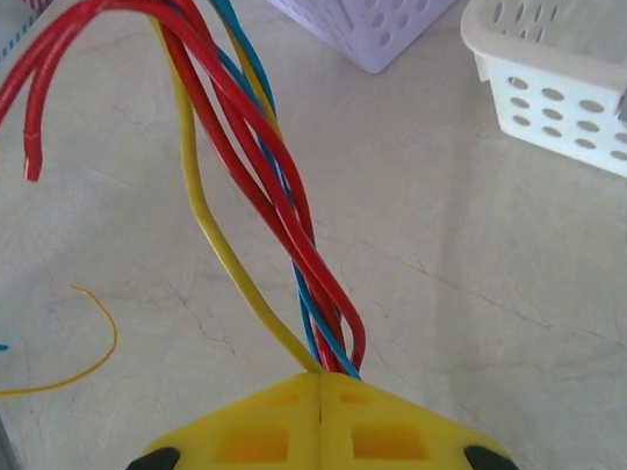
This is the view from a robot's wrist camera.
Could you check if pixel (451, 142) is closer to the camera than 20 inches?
Yes.

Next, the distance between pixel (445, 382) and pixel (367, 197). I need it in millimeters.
Taking depth into account, pixel (445, 382) and pixel (367, 197) are 105 millimeters apart.

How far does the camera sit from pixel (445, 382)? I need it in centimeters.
Looking through the camera, pixel (445, 382) is about 20.8 centimeters away.

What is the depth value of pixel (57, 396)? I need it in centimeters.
The depth of pixel (57, 396) is 29.9 centimeters.

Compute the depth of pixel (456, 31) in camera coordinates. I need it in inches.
The distance from the camera to pixel (456, 31) is 10.7 inches.

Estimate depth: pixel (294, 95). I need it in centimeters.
From the lens, pixel (294, 95) is about 30.6 centimeters away.

